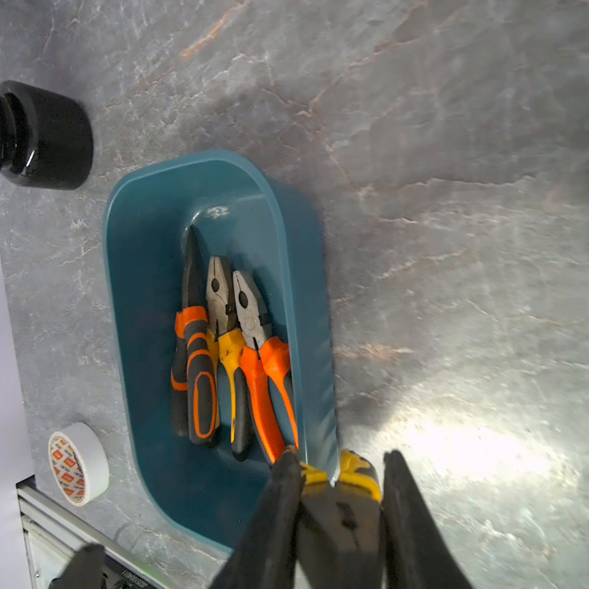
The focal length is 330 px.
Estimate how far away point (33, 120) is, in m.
0.300
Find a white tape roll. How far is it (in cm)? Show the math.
Position in the image: (76, 452)
Edge pixels: (62, 429), (95, 497)
Apparent size = sqrt((95 - 62)^2 + (497 - 429)^2) = 76 px
Real size ≈ 8.7 cm
Depth = focal length * real size / apparent size = 330 * 8.7 / 76 = 37.8 cm
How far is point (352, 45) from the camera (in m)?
0.211
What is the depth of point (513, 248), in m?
0.185
